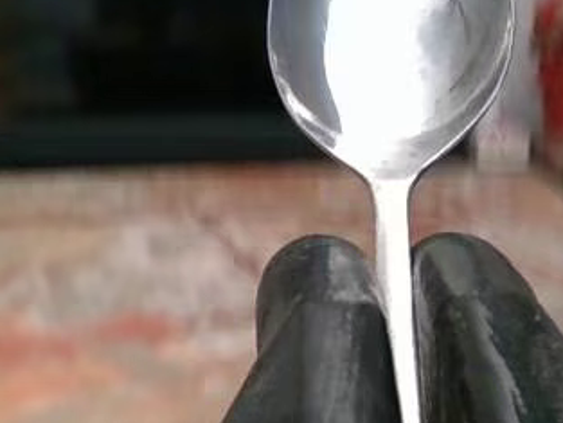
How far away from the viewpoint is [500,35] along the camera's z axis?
11.9 cm

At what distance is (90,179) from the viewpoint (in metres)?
0.829

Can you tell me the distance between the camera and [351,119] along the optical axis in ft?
0.399

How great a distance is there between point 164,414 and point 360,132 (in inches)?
12.73

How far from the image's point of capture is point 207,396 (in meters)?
0.423

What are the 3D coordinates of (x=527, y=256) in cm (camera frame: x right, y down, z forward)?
(20.9, 3.8, 61.0)

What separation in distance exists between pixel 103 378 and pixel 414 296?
381mm

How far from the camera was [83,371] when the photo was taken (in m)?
0.449

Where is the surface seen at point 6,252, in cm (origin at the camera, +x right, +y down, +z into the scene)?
(-23.9, 3.6, 62.8)

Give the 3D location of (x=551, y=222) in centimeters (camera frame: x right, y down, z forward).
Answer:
(25.8, 1.0, 69.0)

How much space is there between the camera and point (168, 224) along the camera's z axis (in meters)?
0.686

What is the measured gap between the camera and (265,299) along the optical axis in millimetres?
87

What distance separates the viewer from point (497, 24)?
11.9 cm

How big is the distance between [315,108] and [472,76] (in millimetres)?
26

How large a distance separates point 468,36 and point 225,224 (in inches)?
22.49

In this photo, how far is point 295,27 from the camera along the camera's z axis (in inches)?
4.93
